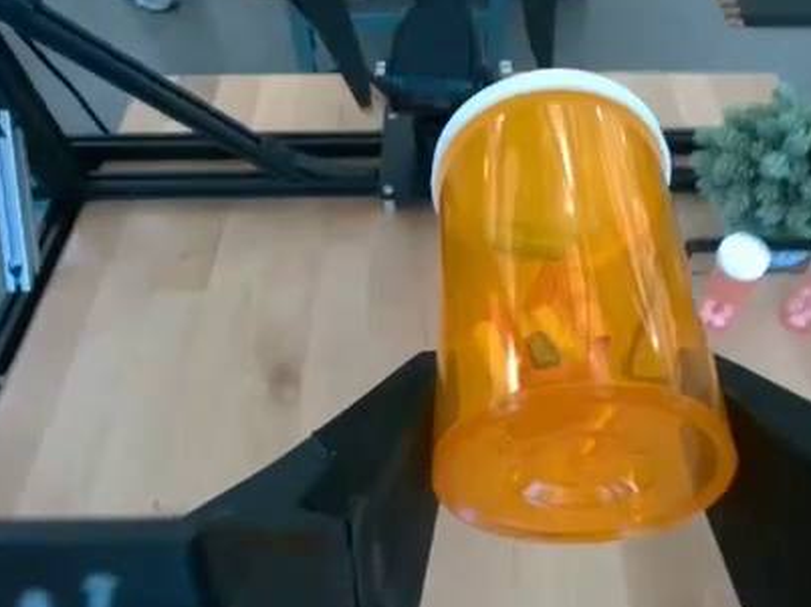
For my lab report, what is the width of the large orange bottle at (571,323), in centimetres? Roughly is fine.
About 4 centimetres, judging by the image.
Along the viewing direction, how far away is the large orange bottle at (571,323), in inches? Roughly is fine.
It's roughly 3 inches from the lens.
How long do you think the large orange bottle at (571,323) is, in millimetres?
Roughly 79 millimetres.
